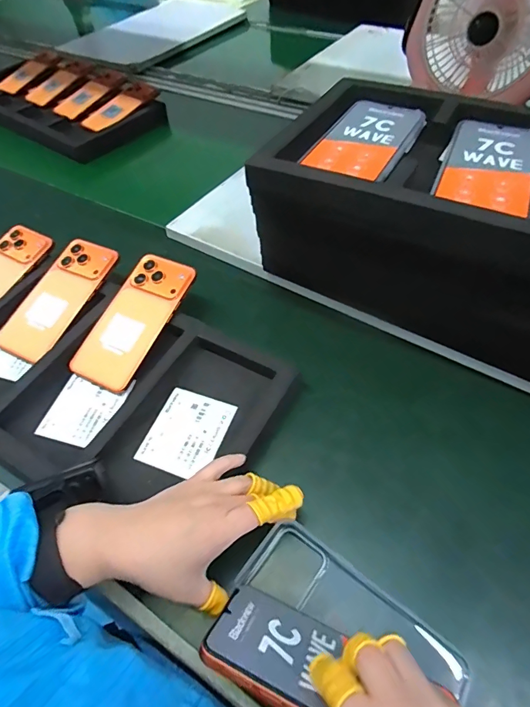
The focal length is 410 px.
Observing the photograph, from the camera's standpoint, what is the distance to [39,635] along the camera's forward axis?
0.766 feet

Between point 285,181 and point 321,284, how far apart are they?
0.484ft

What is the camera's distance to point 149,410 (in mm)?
411

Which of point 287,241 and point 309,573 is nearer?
point 309,573

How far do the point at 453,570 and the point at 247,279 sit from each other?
0.385 m

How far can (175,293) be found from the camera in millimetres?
466

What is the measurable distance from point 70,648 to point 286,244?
0.380 m

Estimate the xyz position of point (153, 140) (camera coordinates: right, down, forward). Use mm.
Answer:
(-227, -433, 840)

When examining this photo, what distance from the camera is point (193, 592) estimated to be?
0.296m

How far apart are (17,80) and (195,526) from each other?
45.20 inches

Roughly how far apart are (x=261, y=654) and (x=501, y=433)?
10.47 inches

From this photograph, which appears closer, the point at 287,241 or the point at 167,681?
the point at 167,681

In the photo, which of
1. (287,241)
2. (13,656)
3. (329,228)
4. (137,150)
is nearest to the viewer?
(13,656)

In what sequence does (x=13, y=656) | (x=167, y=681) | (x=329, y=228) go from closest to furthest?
(x=13, y=656) → (x=167, y=681) → (x=329, y=228)

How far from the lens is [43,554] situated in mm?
284

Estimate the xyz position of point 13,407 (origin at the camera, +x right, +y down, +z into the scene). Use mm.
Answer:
(-253, 54, 415)

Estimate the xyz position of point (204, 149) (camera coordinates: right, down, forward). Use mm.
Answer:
(-131, -439, 886)

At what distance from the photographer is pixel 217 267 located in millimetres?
557

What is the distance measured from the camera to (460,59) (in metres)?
0.704

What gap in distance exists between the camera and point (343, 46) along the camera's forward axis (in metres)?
1.041

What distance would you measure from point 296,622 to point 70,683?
15.1 centimetres

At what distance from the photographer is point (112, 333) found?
1.510 feet
